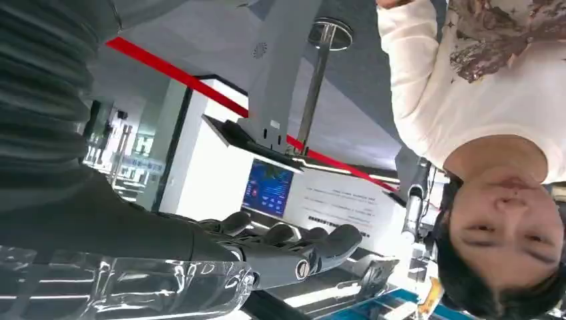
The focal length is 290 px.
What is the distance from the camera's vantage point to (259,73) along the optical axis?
141.3cm

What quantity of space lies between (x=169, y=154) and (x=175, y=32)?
1.548 metres

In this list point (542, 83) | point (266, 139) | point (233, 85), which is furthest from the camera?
point (233, 85)

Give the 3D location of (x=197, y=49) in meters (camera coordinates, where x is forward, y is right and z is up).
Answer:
(2.801, -0.832, 1.098)

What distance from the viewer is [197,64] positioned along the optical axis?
10.439 ft

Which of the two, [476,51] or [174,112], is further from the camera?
[174,112]

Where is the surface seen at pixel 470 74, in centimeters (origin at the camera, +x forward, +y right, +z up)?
(56.9, 37.1, 17.5)

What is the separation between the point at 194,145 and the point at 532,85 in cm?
325.8

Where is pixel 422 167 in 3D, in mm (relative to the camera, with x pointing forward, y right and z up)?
(1804, 874, -34)

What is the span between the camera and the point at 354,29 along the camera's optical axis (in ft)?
6.069

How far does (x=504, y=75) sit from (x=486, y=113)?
78 millimetres

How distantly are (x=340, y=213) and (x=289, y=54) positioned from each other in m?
5.925

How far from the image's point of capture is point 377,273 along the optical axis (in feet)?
15.005

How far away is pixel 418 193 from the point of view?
1780 mm

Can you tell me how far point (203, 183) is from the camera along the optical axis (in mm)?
3498

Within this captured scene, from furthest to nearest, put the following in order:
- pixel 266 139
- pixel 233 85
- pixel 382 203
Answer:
1. pixel 382 203
2. pixel 233 85
3. pixel 266 139

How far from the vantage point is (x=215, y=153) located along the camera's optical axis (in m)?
3.578

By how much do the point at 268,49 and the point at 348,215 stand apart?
595.8 centimetres

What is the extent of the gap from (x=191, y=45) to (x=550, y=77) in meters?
2.785

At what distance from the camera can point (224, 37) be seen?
2.450m

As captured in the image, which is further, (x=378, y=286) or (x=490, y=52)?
(x=378, y=286)

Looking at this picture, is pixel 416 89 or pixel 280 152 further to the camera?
pixel 280 152

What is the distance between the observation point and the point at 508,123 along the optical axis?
51.8cm
